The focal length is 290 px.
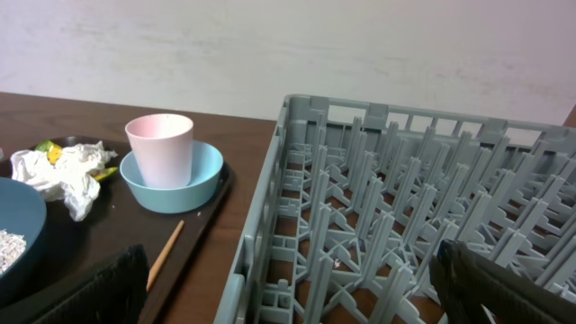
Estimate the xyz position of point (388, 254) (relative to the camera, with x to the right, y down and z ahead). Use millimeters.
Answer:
(105, 95, 297)

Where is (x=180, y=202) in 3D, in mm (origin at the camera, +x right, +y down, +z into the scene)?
(-118, 48, 328)

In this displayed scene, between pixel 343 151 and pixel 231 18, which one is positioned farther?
pixel 231 18

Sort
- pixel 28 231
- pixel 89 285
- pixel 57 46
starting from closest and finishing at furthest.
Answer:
pixel 89 285
pixel 28 231
pixel 57 46

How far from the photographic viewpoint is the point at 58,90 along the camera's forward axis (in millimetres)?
619

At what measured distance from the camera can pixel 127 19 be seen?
542 millimetres

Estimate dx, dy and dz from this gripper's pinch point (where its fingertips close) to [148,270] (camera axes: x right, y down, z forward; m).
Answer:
(-0.046, 0.002, 0.003)

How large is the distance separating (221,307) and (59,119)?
568 mm

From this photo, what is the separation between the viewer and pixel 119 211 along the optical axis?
0.335 m

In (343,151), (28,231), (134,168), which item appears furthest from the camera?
(343,151)

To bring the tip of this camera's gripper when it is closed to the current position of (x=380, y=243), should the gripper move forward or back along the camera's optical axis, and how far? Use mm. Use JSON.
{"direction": "forward", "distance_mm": 156}

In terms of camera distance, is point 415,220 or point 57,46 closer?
point 415,220

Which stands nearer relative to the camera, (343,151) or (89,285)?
(89,285)

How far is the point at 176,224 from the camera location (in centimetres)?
32.6

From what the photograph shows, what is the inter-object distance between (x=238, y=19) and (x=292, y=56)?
0.118 metres

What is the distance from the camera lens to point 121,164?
0.336 meters

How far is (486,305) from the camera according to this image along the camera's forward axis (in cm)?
7.3

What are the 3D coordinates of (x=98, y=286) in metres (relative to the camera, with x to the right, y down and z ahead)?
(-0.046, 0.031, 0.072)

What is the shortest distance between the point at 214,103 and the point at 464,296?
0.585 metres

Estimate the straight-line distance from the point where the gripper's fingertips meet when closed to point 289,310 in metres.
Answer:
0.168

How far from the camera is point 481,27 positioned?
50.9 cm

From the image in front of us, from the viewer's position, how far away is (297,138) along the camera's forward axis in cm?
49.0

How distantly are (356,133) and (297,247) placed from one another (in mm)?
223

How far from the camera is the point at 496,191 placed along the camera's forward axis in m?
0.381

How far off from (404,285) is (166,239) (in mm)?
233

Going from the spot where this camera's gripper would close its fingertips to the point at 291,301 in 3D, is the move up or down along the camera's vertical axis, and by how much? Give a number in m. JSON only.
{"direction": "down", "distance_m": 0.083}

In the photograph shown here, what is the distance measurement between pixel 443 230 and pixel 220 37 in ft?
1.602
